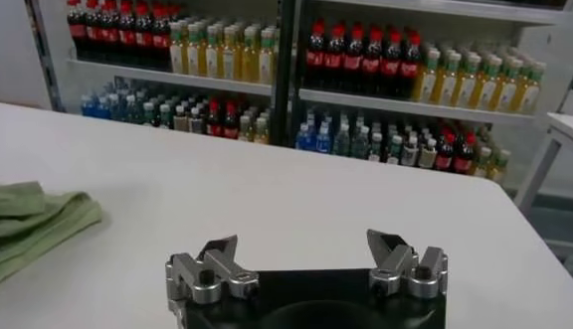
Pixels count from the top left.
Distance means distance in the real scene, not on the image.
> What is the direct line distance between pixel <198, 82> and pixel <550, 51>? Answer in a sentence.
The Euclidean distance from pixel <198, 82> to pixel <550, 51> measures 1329 mm.
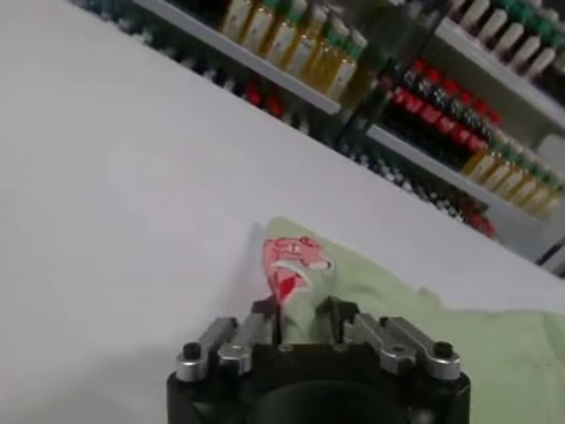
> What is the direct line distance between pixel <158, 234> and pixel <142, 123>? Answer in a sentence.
The Euclidean distance from pixel <158, 234> to pixel <142, 123> measures 136 mm.
